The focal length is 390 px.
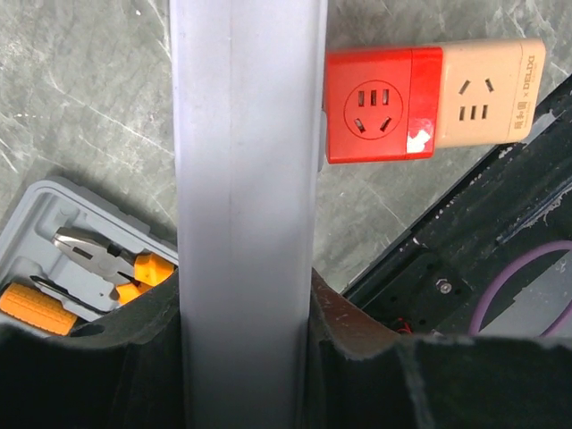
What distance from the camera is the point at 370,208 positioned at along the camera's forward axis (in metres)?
0.302

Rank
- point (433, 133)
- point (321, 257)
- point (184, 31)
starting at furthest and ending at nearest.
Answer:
point (321, 257), point (433, 133), point (184, 31)

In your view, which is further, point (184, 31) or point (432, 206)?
point (432, 206)

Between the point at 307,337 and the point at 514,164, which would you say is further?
the point at 514,164

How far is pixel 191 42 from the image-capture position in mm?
66

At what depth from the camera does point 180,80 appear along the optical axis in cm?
6.9

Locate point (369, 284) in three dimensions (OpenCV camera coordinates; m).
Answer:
(0.070, 0.059, 0.330)

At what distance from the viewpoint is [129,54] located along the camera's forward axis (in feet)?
0.773

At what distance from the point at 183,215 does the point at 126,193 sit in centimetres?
21.6

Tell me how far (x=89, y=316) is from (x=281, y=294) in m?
0.260

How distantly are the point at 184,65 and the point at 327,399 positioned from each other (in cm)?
6.4

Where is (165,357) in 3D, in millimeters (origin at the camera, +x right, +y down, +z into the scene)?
(-25, 30, 79)

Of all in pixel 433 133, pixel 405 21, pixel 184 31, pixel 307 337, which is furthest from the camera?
pixel 405 21

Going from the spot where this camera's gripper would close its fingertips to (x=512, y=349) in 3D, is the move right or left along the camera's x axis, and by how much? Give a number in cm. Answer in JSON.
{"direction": "right", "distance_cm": 3.2}

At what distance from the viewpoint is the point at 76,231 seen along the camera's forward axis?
10.33 inches

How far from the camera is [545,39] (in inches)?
10.53

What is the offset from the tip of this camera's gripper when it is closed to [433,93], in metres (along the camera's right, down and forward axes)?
(0.089, -0.081, 0.055)

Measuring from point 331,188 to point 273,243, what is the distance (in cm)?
21.7

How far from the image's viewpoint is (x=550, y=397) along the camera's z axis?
0.105 ft

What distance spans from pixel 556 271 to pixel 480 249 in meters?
0.081

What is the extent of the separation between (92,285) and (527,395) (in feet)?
0.972

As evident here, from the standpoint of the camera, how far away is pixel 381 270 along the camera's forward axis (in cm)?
32.6

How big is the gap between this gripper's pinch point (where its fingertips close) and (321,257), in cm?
17.1

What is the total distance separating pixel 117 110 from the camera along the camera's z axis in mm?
247

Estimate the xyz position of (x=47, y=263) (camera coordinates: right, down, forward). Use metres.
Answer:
(-0.175, 0.036, 0.274)

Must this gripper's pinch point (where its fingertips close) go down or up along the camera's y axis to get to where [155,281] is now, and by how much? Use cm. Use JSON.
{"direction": "down", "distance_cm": 3.0}

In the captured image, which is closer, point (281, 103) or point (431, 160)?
point (281, 103)
